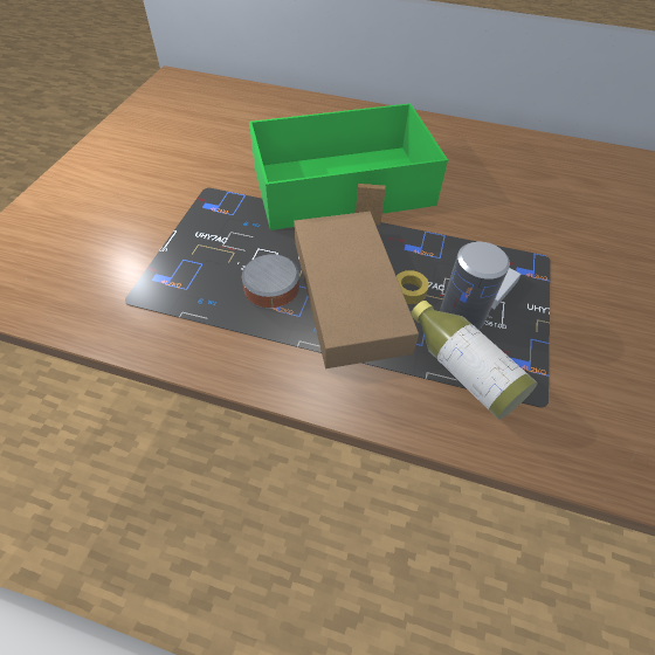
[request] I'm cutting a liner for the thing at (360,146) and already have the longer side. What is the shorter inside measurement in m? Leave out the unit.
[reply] 0.175
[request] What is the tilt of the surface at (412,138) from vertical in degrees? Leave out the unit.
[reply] 0
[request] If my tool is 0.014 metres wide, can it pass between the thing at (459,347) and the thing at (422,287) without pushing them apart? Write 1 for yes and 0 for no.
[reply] 1
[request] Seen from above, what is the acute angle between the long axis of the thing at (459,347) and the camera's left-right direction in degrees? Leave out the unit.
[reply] 54
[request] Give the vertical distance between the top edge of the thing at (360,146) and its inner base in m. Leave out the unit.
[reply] 0.089
